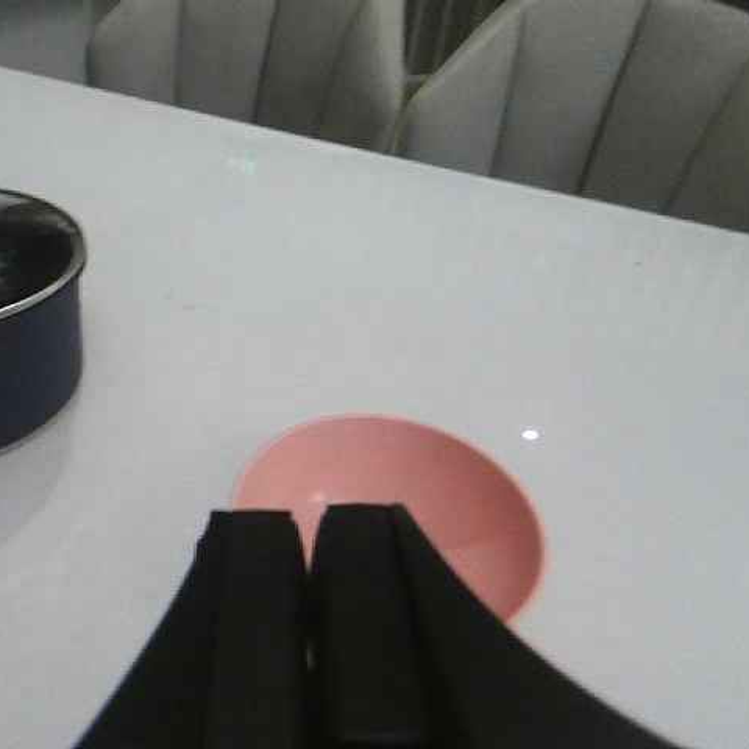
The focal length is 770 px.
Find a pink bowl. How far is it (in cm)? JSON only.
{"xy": [369, 459], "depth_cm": 38.3}
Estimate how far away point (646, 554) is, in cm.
40.2
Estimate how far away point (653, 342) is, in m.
0.585
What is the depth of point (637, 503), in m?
0.435
